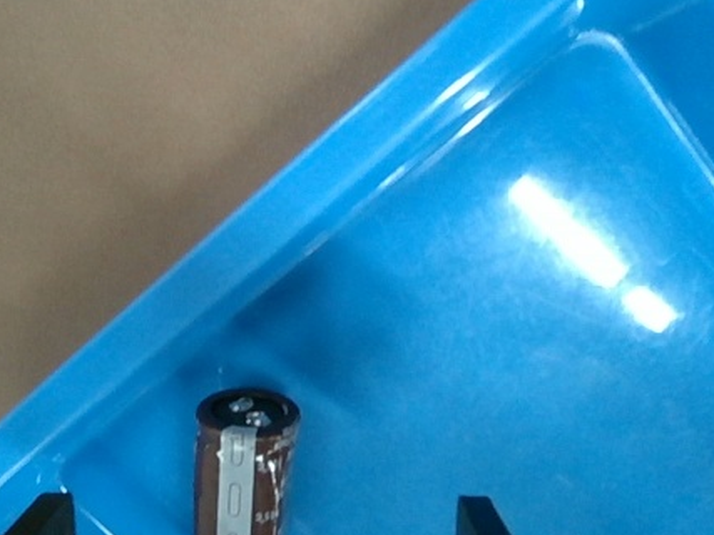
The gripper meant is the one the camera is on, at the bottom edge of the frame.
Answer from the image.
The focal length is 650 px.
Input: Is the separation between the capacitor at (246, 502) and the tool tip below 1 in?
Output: Yep
